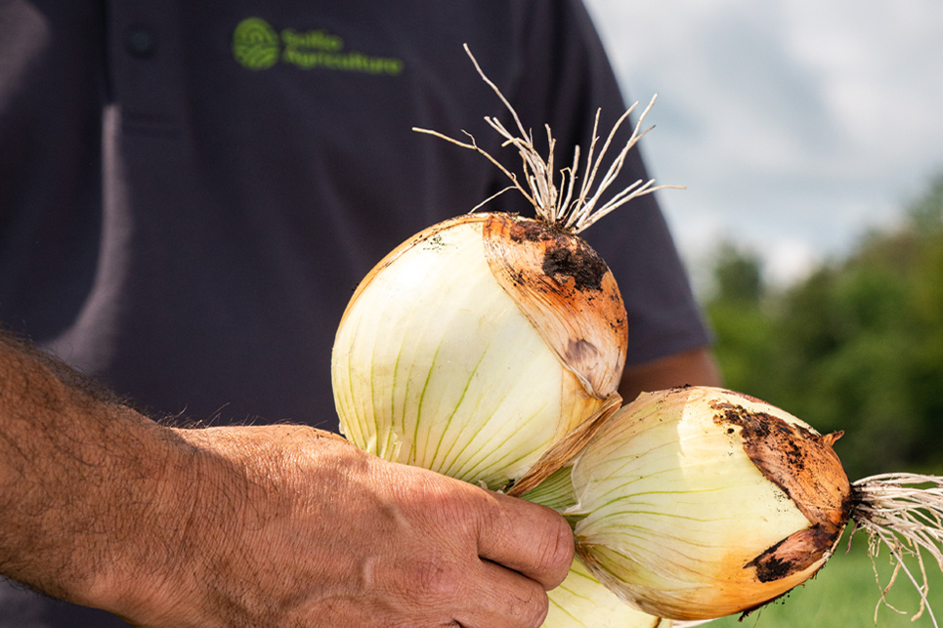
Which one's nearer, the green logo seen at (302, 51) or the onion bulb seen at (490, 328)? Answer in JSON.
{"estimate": "onion bulb"}
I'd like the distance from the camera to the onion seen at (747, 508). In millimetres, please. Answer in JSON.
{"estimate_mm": 348}
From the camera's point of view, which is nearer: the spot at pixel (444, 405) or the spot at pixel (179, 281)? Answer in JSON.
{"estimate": "spot at pixel (444, 405)"}
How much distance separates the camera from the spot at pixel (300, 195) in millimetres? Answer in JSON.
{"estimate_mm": 537}
